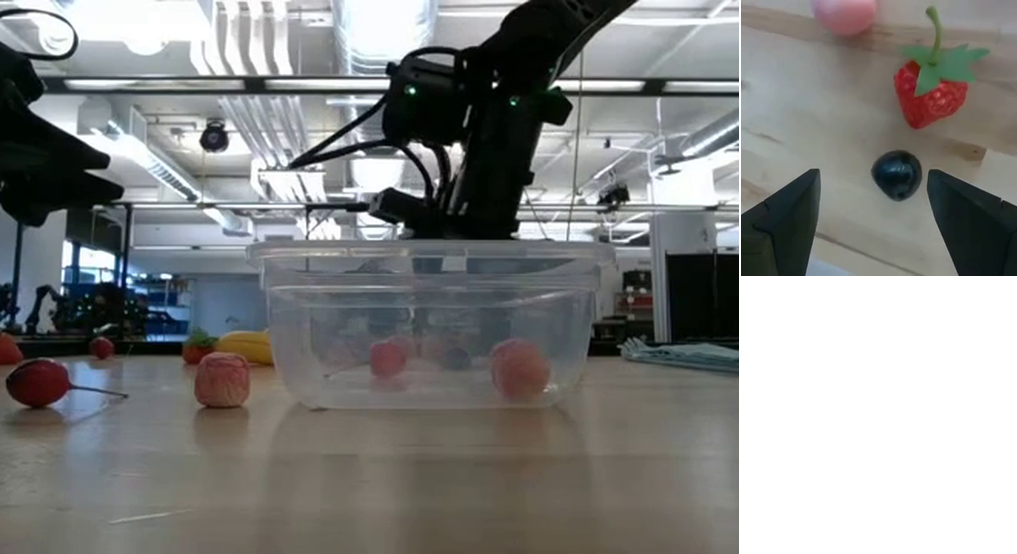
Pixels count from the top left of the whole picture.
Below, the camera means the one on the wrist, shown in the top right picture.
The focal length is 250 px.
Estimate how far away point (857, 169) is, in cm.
14.8
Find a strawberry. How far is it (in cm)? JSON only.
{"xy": [933, 89], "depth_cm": 10.0}
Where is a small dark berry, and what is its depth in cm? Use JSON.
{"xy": [897, 174], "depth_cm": 12.5}
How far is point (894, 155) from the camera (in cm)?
12.9
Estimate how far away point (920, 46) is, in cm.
12.6
